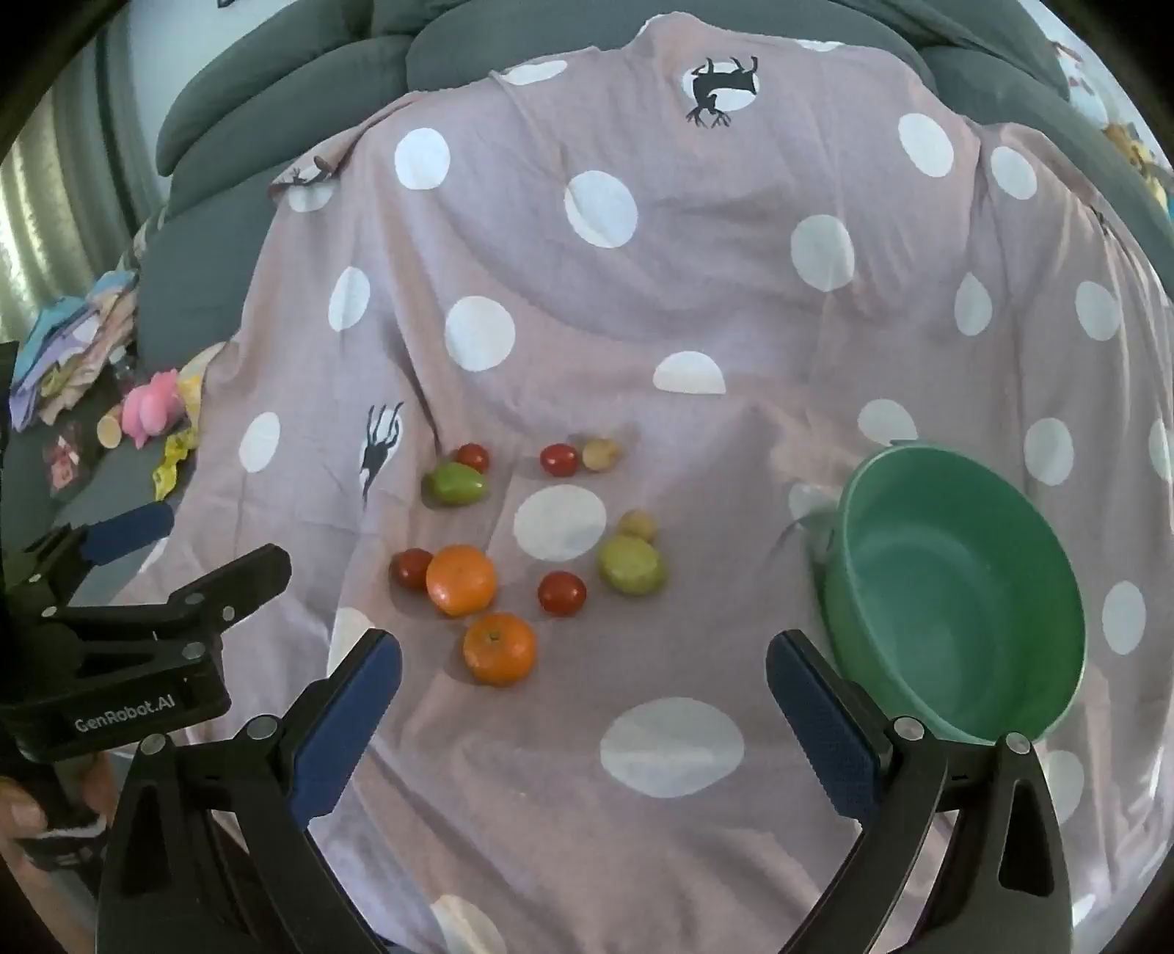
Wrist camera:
Question: Before I do anything, I need to know how wide the green fruit at (629, 561) is. Give it in inches.
Answer: 1.7 inches.

Question: Estimate, in the real 3D scene, the distance from the green fruit at (629, 561) to the orange fruit at (462, 577). Give it in inches.
Answer: 4.0 inches.

